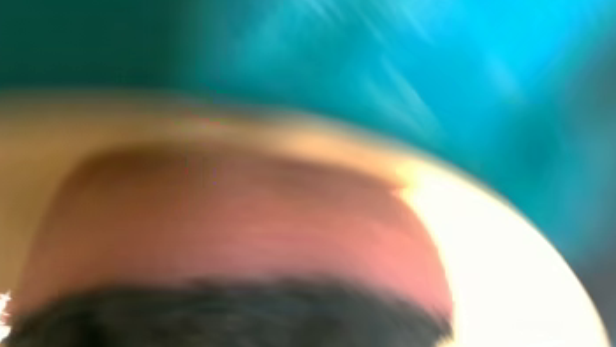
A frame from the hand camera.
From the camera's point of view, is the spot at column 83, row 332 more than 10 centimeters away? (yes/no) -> No
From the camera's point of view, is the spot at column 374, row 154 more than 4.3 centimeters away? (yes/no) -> Yes
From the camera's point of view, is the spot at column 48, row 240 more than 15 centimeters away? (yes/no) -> No
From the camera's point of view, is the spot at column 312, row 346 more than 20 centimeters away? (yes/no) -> No
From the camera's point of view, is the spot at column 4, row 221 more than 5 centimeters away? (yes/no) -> Yes
